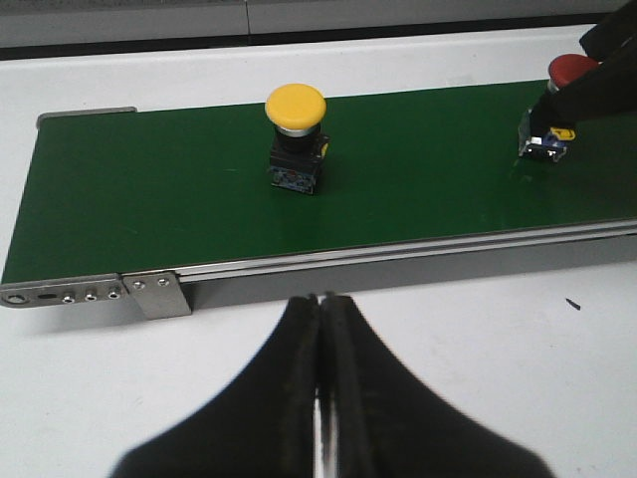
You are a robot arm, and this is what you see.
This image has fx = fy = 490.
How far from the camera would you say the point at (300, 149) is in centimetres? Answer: ~31.8 centimetres
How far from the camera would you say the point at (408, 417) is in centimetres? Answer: ~6.8 centimetres
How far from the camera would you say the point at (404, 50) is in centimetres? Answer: ~56.1 centimetres
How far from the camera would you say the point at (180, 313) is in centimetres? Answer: ~37.0 centimetres
